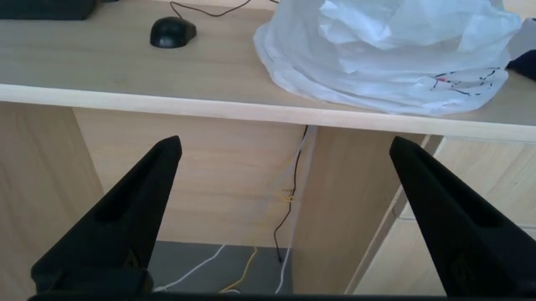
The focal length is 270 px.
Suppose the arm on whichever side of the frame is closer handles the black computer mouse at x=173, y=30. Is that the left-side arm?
yes

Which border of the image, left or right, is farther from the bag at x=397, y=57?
left

